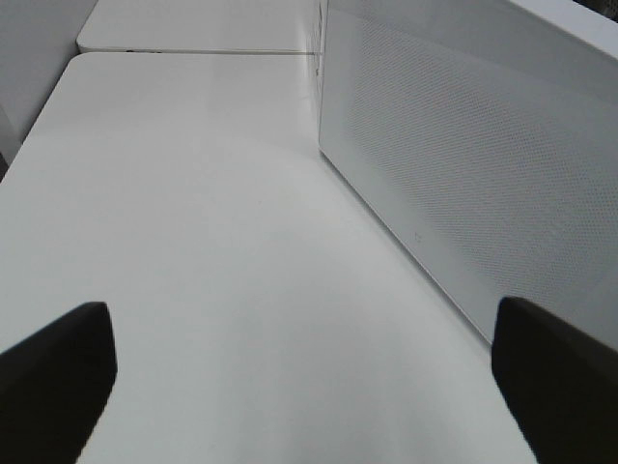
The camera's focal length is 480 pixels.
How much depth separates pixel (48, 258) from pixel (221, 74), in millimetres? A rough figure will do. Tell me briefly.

It's 202 millimeters deeper.

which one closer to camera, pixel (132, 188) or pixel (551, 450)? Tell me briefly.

Pixel (551, 450), by the look of it.

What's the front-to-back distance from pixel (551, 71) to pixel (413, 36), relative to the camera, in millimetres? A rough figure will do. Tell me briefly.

My estimate is 87 millimeters.

